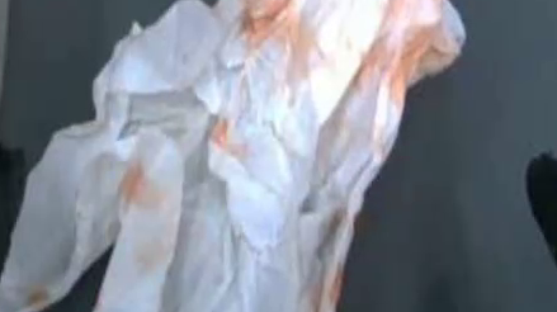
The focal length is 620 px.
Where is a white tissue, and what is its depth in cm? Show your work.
Pixel: (231, 150)
Endpoints: (29, 177), (336, 297)
Span in pixels = √((336 - 29)² + (297 - 177)²) = 330 px
Physical span ≈ 6.5 cm
Depth = focal length × physical span / span in pixels = 620 × 6.5 / 330 = 12.2 cm
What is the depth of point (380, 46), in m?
0.14
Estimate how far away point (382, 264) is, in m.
0.14
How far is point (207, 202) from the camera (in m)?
0.12
